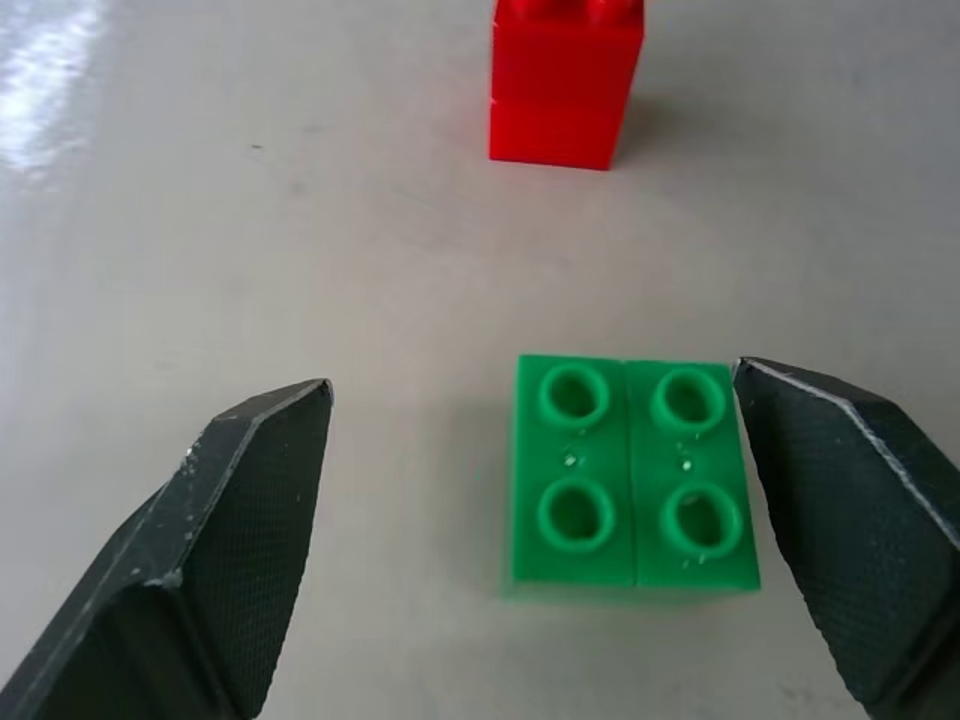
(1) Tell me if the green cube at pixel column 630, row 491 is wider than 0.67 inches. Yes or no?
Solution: Yes.
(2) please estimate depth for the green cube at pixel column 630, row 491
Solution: 3.3 inches.
